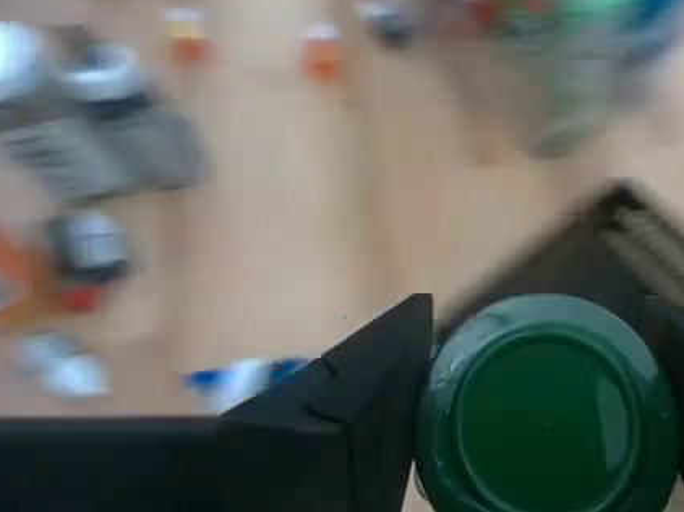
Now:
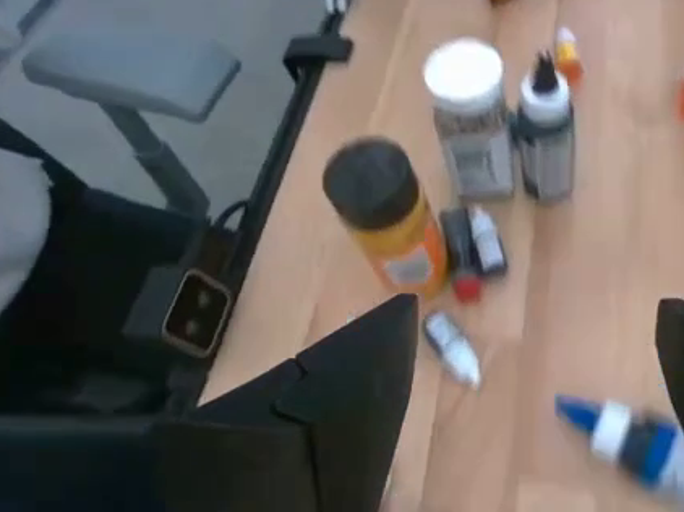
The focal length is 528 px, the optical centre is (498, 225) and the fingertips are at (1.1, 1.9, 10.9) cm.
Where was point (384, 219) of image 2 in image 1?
out of view
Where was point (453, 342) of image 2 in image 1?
[63, 361]
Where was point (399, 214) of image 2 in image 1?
out of view
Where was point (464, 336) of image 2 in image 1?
[83, 349]
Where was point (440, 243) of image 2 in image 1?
[34, 258]
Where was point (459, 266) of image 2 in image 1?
[63, 275]
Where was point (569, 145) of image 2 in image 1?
[170, 123]
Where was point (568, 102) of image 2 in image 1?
[135, 77]
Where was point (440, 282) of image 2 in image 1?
[37, 301]
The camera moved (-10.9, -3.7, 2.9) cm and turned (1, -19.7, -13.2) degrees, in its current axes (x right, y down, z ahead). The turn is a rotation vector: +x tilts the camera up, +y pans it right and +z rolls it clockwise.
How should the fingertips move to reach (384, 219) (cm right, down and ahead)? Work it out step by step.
Match in image 1: out of view, so can't triangulate
Depth by eye ≈ 25.9 cm
Right of the camera = (x - centre x) · depth / focal length = (384 - 498) · 25.9 / 528 = -5.6 cm
Down from the camera = (y - centre y) · depth / focal length = (219 - 225) · 25.9 / 528 = -0.3 cm
Offset = (right, down, depth) - fingertips = (-5.6, -0.3, 25.9) - (1.1, 1.9, 10.9) = (-6.7, -2.2, 15.0) cm
Would the fingertips close on that exact spot? no
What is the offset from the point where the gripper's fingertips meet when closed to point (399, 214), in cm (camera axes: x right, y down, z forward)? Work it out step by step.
Match in image 1: out of view, so can't triangulate
Depth by eye ≈ 26.3 cm
Right of the camera = (x - centre x) · depth / focal length = (399 - 498) · 26.3 / 528 = -4.9 cm
Down from the camera = (y - centre y) · depth / focal length = (214 - 225) · 26.3 / 528 = -0.5 cm
Offset = (right, down, depth) - fingertips = (-4.9, -0.5, 26.3) - (1.1, 1.9, 10.9) = (-6.0, -2.4, 15.4) cm
Would the fingertips close on that exact spot? no
